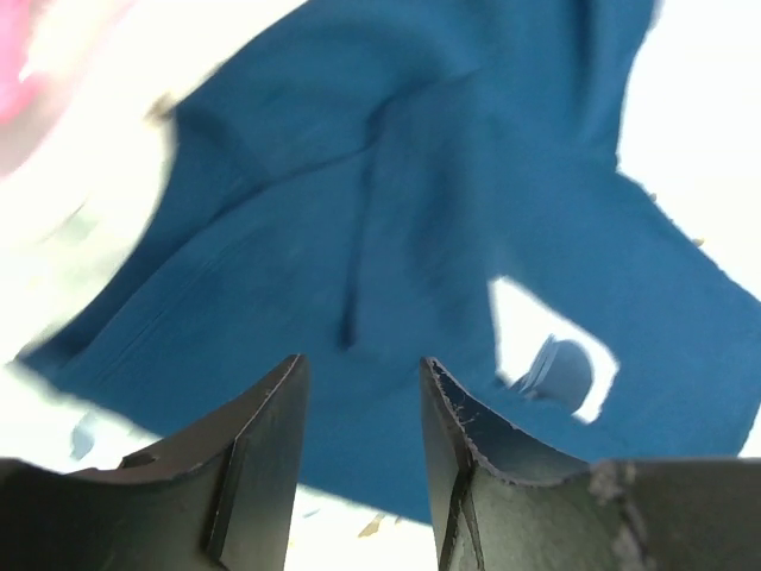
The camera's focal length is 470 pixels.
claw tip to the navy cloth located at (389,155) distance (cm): 14.3
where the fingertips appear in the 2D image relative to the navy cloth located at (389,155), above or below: below
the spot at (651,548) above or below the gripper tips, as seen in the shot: below
